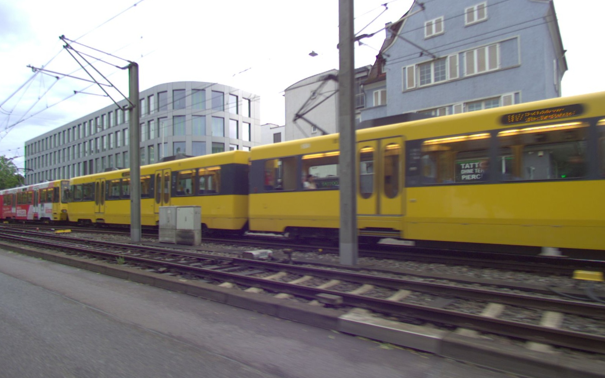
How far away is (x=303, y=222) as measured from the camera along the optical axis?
11.7m

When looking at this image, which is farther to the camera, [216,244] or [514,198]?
[216,244]

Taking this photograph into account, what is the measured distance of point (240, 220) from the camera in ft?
44.6

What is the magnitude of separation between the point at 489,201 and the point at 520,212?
63 cm

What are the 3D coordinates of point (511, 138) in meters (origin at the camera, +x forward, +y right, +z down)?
(10.34, 5.54, -1.29)

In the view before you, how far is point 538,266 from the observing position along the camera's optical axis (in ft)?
27.0

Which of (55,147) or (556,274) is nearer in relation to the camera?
(556,274)

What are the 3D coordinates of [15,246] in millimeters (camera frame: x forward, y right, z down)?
(12388, -10144, 1987)

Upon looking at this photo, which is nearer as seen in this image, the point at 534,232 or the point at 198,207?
the point at 534,232

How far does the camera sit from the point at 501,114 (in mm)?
8460

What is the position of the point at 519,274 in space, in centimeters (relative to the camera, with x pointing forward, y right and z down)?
(799, 448, 172)

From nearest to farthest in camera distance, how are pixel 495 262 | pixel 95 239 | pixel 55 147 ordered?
pixel 495 262, pixel 95 239, pixel 55 147

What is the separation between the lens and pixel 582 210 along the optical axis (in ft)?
24.5

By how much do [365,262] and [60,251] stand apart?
9.76m

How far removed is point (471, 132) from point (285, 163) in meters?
5.62

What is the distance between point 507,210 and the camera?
826 centimetres

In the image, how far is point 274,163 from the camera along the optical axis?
15231 millimetres

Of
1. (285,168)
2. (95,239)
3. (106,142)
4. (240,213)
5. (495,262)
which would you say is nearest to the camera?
(495,262)

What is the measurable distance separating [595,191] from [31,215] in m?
36.8

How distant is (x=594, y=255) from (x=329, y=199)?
6.08m

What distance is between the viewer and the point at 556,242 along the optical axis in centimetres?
776

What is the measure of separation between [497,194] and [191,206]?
11467mm

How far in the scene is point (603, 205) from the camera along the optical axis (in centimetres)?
732
